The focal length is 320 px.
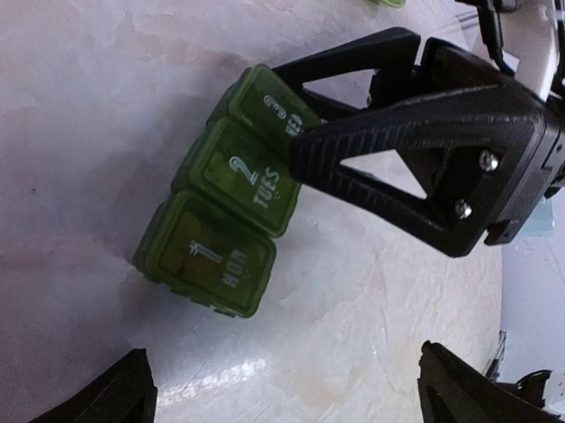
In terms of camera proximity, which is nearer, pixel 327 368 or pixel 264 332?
pixel 264 332

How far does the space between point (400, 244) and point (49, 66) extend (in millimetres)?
229

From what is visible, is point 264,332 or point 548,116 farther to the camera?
point 264,332

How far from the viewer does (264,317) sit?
13.4cm

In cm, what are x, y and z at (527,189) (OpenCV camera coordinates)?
(8.9, -0.8, 9.2)

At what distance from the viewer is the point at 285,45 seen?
6.20 inches

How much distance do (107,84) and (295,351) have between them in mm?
141

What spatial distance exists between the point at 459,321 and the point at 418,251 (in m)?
0.151

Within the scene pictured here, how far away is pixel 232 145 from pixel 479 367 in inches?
20.51

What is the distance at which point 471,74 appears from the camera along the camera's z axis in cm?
10.4

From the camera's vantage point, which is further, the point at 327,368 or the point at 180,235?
the point at 327,368

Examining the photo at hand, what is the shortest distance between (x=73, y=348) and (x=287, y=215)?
0.088 metres

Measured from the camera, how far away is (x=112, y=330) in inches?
3.58

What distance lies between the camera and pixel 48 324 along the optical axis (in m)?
0.076

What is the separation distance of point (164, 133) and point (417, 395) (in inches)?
11.27

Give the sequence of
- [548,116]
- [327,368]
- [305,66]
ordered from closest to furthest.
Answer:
1. [548,116]
2. [305,66]
3. [327,368]

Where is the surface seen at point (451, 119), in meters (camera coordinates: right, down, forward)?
(0.049, -0.026, 0.080)

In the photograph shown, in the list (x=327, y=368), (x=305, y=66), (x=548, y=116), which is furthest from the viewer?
(x=327, y=368)

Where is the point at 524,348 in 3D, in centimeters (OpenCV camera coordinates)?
(55.8, 31.8, 53.7)

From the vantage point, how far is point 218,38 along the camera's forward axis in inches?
5.06

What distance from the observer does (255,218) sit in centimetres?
10.4

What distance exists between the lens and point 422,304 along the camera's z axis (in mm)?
241

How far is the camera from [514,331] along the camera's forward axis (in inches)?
21.87
